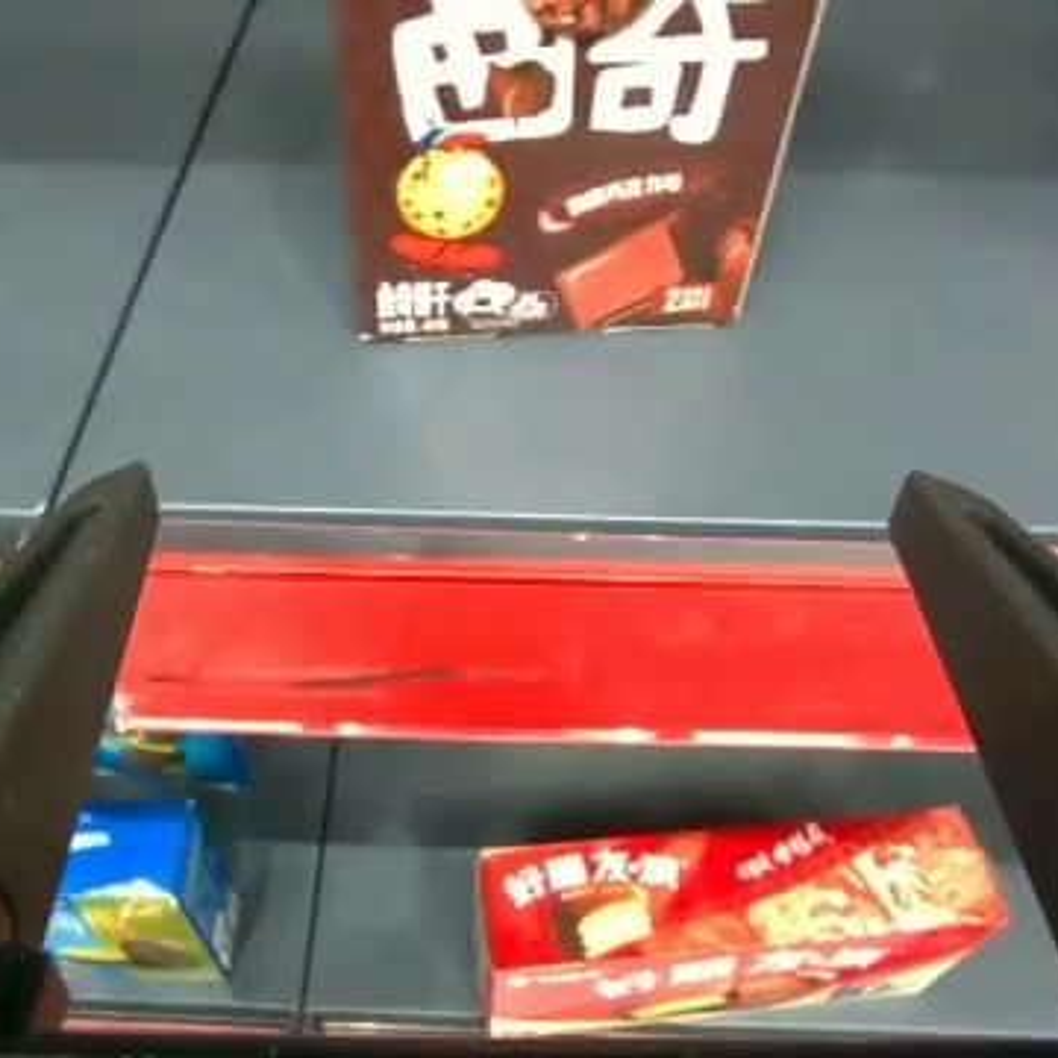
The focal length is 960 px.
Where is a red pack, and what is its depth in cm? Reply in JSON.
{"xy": [747, 927], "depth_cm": 44.5}
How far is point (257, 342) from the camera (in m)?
0.239
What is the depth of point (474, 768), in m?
0.577
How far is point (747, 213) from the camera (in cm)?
22.1
